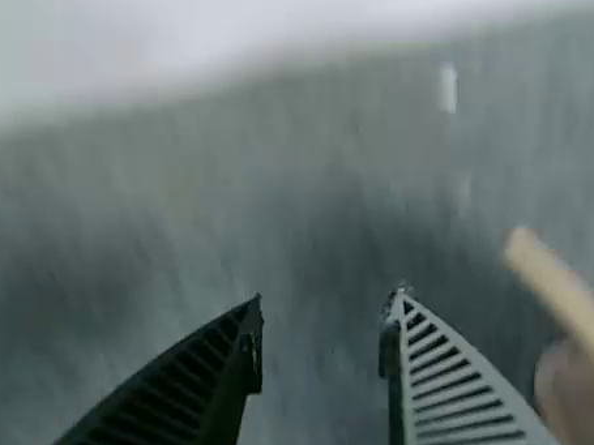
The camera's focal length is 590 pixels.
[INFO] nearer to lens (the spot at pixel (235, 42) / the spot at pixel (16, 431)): the spot at pixel (16, 431)
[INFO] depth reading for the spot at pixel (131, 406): 9.7 centimeters
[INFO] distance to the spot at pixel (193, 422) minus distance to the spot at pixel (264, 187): -21.3 centimeters
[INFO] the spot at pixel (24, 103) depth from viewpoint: 35.3 centimeters
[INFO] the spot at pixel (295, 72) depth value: 33.4 centimeters
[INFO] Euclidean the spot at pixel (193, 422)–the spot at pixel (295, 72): 26.5 centimeters
